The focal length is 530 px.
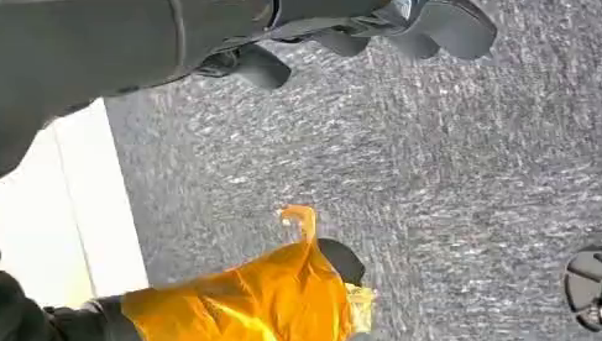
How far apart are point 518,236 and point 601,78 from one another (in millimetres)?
195

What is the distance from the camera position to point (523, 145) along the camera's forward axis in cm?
56.3

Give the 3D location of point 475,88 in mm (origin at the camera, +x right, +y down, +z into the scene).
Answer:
(201, -95, 594)

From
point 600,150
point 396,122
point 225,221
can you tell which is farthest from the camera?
point 225,221

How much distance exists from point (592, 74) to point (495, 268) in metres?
0.25

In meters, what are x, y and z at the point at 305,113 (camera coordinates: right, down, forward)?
(0.010, -0.085, 0.800)

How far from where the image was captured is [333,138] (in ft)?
2.52

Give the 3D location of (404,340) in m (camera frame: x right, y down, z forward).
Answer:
(0.148, 0.241, 0.731)

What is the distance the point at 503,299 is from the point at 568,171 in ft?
0.58

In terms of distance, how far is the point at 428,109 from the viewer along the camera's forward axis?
644 mm

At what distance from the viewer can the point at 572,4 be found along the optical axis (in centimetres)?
50.3

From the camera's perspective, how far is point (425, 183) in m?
0.67

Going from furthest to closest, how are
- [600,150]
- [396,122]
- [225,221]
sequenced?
[225,221], [396,122], [600,150]

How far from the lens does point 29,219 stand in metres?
1.20

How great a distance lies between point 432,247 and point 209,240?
0.50m

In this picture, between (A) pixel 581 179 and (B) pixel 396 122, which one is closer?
(A) pixel 581 179

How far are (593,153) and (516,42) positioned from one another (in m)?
0.14

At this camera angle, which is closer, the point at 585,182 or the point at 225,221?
the point at 585,182

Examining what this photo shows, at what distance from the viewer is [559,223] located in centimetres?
54.6

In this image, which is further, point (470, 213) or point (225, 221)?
point (225, 221)

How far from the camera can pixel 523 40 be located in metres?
0.54

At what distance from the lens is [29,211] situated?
3.937 feet

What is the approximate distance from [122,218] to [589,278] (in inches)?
41.19
